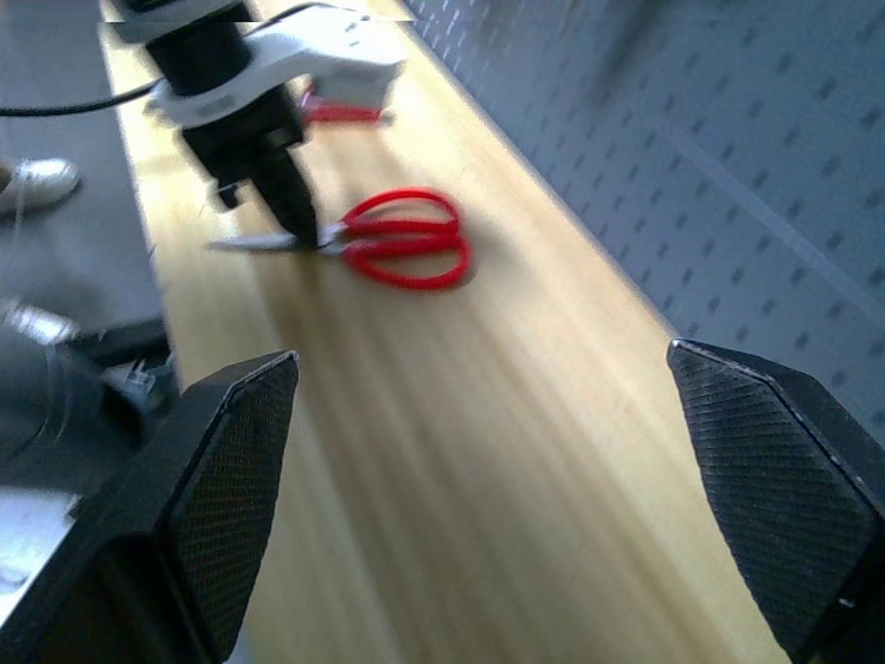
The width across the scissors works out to 9.7 centimetres.
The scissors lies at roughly 36.2 centimetres from the camera.
